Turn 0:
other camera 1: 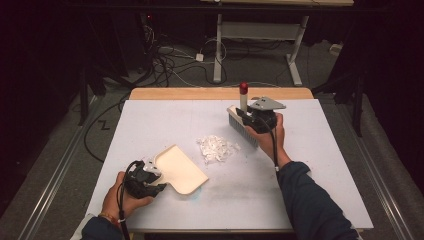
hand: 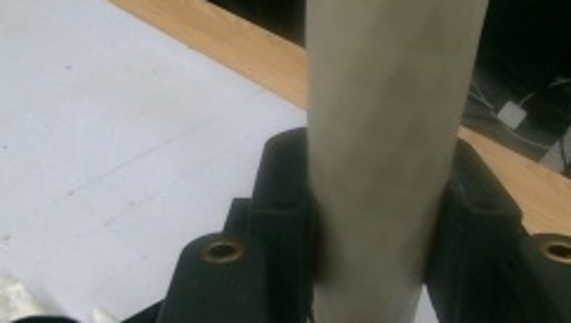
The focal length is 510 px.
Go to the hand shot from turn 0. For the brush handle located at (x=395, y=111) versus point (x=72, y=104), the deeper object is point (x=72, y=104).
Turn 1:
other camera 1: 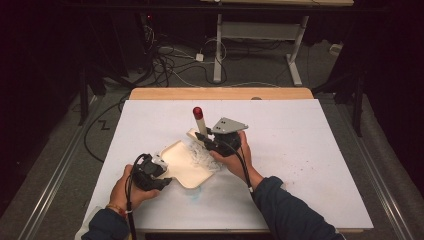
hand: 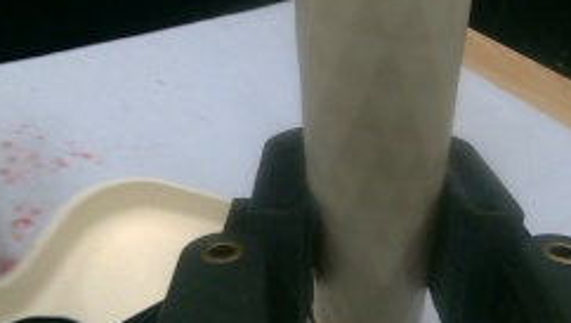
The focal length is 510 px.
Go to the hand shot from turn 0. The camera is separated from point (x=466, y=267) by 8 centimetres.
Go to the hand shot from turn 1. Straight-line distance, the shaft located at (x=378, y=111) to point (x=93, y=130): 27 centimetres.
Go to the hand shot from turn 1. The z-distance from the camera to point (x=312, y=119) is 8 centimetres.
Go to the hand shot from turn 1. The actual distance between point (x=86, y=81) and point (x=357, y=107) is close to 32 centimetres.
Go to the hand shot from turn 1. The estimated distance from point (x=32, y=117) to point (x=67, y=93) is 3 centimetres.
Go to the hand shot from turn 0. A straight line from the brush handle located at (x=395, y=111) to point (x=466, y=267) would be 3 centimetres long.
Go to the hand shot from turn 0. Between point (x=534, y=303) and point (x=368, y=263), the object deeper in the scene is point (x=368, y=263).
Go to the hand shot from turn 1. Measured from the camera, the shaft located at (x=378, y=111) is 7 centimetres away.
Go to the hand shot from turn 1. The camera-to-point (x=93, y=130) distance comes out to 31 centimetres.
